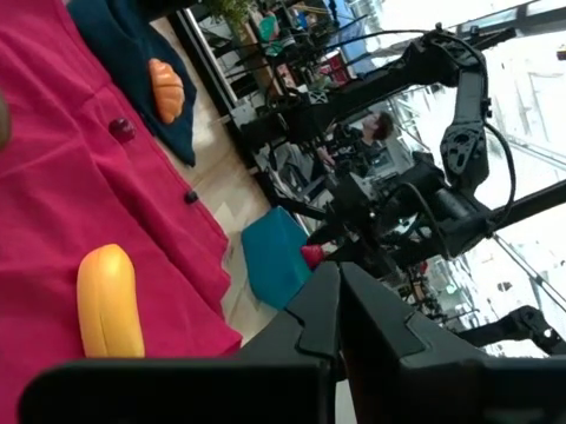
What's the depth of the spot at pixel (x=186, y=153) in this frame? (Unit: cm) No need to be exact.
50

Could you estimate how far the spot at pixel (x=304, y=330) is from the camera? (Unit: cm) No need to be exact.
7

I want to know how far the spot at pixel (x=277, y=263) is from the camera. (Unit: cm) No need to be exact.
51

